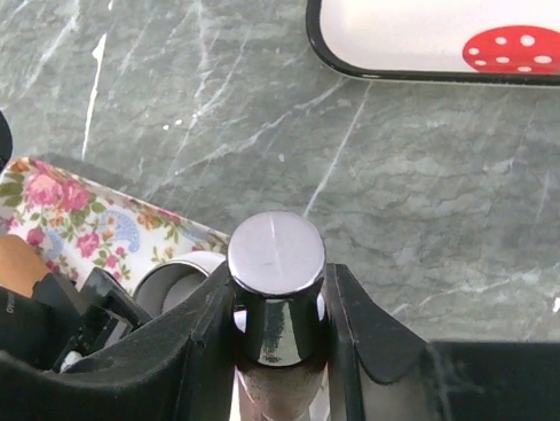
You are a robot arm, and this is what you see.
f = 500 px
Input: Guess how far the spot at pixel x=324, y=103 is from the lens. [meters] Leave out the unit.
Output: 0.327
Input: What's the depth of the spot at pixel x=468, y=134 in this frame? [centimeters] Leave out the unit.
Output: 29.4
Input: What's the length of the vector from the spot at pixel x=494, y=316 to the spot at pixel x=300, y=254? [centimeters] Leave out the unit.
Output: 21.5
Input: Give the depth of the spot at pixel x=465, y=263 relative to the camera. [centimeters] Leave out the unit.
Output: 28.7
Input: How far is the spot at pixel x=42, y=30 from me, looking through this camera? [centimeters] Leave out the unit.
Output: 41.6
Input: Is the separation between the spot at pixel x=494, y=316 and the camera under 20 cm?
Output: No
